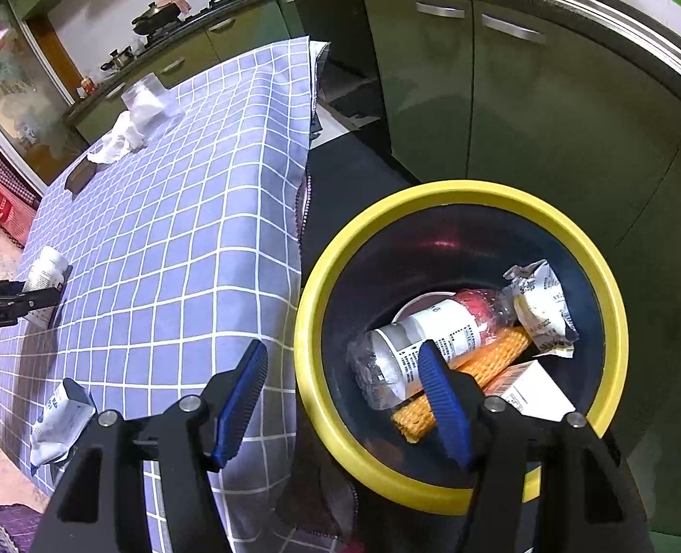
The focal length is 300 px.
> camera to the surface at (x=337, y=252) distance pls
approx. 207 mm
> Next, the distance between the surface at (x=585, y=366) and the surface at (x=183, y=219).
approx. 320 mm
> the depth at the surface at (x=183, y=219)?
approx. 202 mm
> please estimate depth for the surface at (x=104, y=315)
approx. 178 mm
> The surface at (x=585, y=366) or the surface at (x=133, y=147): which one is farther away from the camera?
the surface at (x=133, y=147)
